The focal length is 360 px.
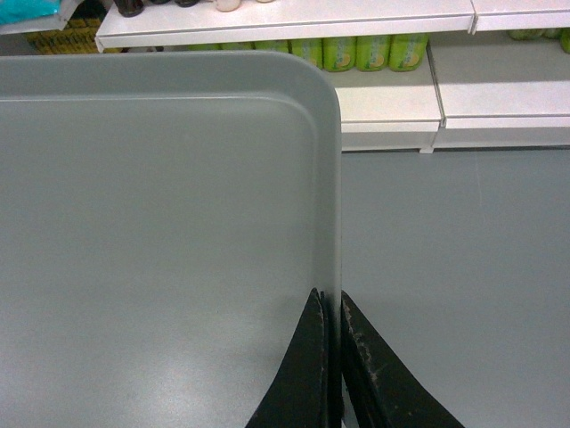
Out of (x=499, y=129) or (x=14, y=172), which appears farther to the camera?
(x=499, y=129)

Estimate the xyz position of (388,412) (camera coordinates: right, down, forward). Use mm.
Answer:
(17, 33, 60)

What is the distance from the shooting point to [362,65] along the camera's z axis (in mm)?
1092

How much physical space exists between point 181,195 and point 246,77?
53mm

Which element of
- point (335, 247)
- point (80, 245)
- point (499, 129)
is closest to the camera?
point (335, 247)

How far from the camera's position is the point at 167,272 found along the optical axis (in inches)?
4.53

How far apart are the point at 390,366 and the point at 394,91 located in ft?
3.620

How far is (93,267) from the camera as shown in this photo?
117 mm

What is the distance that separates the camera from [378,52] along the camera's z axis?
3.422 feet

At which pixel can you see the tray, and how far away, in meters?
(160, 232), 0.123 meters

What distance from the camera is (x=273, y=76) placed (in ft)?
0.445

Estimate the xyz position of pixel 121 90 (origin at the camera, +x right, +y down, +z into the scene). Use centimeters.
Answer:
(-7.1, -5.4, 14.8)

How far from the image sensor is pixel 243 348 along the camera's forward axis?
10.1cm

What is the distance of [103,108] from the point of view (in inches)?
5.98

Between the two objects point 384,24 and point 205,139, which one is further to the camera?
point 384,24

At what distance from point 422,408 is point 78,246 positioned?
11.6cm

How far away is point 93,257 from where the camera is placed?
11.9cm

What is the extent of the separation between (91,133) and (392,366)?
14.4cm
